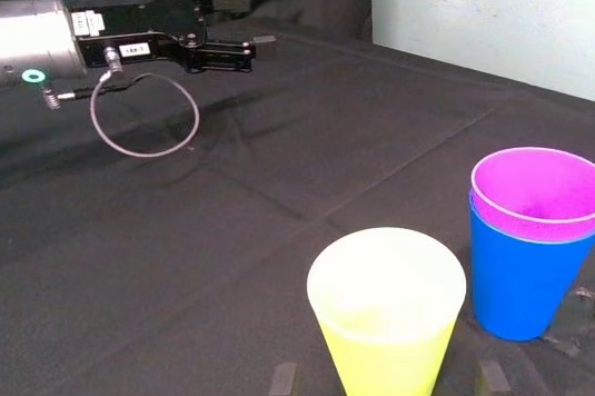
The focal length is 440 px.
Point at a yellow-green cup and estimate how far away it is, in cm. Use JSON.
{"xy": [385, 286], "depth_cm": 21.0}
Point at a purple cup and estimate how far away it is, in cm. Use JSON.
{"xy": [536, 194], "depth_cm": 23.9}
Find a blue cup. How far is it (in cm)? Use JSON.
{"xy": [524, 277], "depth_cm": 20.6}
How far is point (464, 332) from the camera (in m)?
0.255
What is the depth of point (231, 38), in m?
0.734
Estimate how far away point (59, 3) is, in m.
0.322
